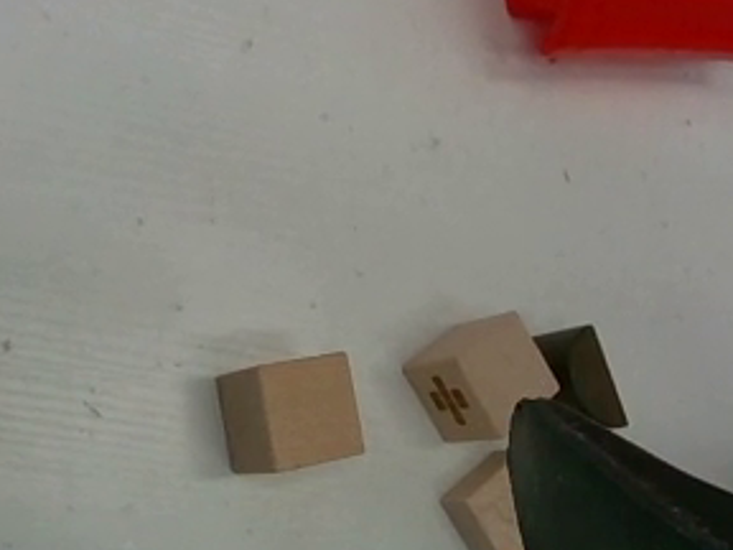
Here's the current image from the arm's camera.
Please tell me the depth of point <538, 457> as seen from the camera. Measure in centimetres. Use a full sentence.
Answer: The z-distance from the camera to point <538, 457> is 14.1 cm.
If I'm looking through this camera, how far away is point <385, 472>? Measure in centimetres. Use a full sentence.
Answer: Point <385, 472> sits 32.1 cm from the camera.
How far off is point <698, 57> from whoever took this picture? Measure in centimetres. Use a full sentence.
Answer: The camera is separated from point <698, 57> by 39.9 cm.
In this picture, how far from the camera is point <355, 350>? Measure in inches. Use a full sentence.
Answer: The camera sees point <355, 350> at a depth of 12.8 in.
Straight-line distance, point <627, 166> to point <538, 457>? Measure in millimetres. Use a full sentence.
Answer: The 3D distance between point <627, 166> and point <538, 457> comes to 285 mm.
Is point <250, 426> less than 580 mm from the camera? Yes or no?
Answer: Yes.
